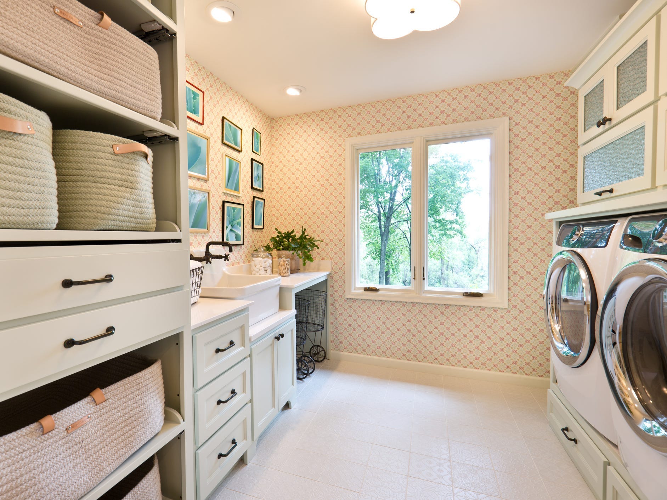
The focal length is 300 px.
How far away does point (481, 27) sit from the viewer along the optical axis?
1.83m

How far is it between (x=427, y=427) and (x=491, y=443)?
0.37 m

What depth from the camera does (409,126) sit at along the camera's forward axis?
2.73 meters

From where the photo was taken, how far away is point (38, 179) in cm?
72

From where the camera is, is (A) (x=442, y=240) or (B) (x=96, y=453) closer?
(B) (x=96, y=453)

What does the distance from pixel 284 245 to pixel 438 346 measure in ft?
5.41

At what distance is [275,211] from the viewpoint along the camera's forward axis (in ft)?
10.4

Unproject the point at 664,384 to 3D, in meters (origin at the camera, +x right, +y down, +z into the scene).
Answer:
(1.08, 0.44, 0.99)

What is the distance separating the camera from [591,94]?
183cm

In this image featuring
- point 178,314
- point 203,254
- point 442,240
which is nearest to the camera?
point 178,314

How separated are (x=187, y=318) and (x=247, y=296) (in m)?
0.55

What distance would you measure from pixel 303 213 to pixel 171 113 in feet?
6.35

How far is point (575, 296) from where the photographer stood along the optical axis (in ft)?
4.68

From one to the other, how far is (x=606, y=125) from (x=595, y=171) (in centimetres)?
26

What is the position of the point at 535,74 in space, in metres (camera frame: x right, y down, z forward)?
(1.59, -1.38, 2.38)

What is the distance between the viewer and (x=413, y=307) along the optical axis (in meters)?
2.77

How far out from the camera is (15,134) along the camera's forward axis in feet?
2.25

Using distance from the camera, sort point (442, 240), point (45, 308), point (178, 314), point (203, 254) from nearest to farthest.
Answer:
1. point (45, 308)
2. point (178, 314)
3. point (203, 254)
4. point (442, 240)

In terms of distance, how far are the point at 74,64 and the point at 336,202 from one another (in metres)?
2.25

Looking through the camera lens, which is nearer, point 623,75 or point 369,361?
point 623,75

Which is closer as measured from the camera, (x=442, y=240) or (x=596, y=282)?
(x=596, y=282)

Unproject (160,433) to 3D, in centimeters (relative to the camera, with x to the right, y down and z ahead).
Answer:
(-62, 65, 108)

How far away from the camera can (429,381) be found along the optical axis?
8.43 feet
